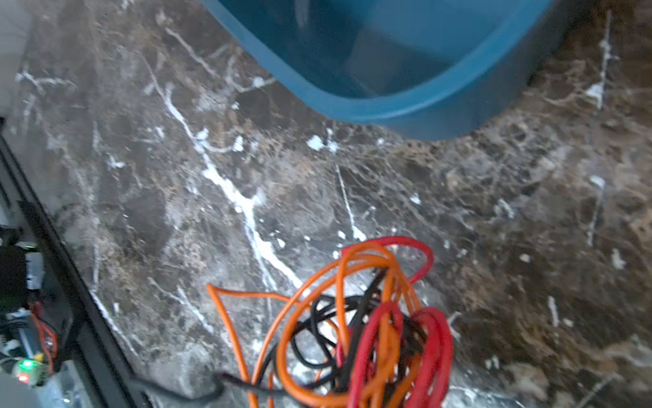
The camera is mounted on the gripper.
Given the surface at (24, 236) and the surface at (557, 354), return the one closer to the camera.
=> the surface at (557, 354)
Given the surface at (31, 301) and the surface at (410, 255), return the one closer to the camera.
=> the surface at (410, 255)
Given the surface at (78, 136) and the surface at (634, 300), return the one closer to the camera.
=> the surface at (634, 300)
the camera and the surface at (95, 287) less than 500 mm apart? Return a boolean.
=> true
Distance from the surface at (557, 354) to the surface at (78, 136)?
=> roughly 434 mm
